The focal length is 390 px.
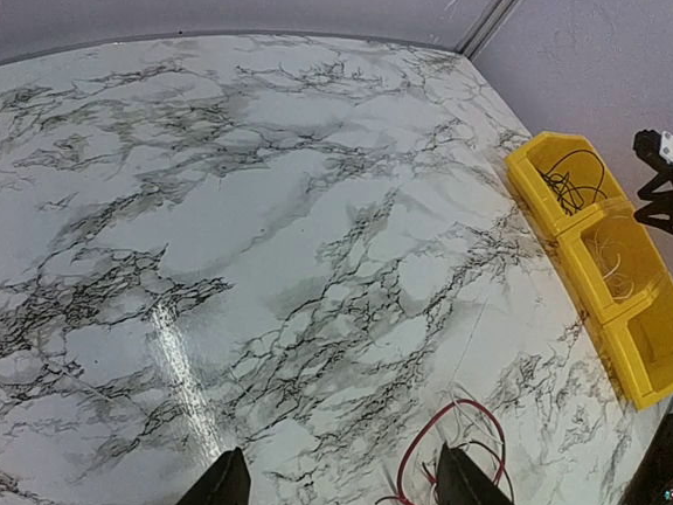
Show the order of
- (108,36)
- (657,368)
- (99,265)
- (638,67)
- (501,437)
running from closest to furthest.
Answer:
(99,265) → (501,437) → (108,36) → (657,368) → (638,67)

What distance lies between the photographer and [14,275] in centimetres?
21.6

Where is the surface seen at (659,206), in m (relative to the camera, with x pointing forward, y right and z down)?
(0.356, 0.381, -0.058)

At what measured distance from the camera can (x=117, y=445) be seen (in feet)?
0.644

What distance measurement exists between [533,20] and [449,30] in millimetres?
161

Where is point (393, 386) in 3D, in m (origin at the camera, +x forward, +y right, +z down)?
(0.286, 0.043, 0.101)

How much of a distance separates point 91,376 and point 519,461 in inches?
13.57

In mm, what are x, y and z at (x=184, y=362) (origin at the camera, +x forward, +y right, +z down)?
(239, -100, 72)

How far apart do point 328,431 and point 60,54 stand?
457 millimetres

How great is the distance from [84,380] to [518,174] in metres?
0.492

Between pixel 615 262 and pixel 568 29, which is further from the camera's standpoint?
pixel 568 29

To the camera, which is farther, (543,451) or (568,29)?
(568,29)

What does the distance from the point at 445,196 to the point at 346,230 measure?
0.140m

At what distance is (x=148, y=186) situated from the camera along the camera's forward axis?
29.1 cm

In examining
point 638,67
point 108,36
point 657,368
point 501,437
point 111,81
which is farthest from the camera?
point 638,67

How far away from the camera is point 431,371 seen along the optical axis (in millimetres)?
304

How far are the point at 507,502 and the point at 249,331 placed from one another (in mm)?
225

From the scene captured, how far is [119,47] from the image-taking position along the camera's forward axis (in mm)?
356

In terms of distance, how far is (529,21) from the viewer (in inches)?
22.84

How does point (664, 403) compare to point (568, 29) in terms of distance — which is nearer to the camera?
point (664, 403)

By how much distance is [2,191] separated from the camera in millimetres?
237

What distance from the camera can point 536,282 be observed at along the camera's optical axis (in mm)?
409

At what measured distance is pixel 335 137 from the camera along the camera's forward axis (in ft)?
1.303
